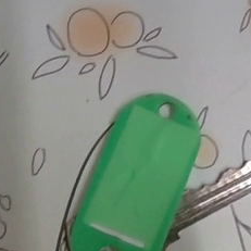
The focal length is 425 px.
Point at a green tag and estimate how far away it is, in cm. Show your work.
Position in the image: (129, 189)
Edge pixels: (93, 175), (178, 207)
Apparent size = √((178 - 93)² + (207 - 175)²) = 91 px
True size ≈ 2.2 cm
Depth = focal length × true size / apparent size = 425 × 2.2 / 91 = 10.3 cm
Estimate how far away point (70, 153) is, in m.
0.108
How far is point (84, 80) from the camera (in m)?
0.109
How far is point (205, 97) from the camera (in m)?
0.109
